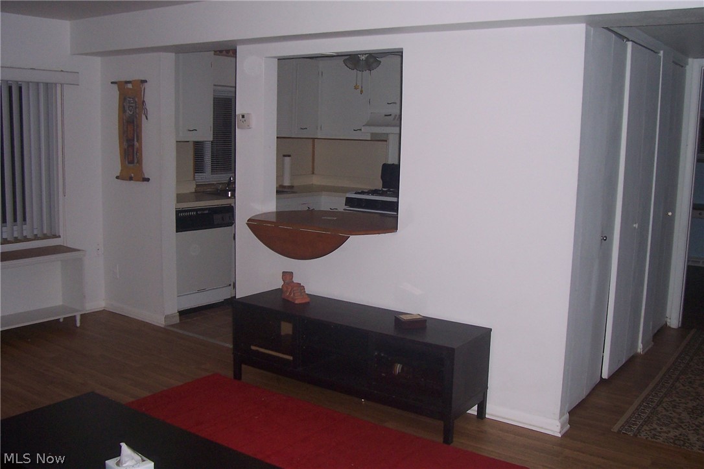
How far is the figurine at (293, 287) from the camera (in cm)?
390.4
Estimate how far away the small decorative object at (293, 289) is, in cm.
390.4
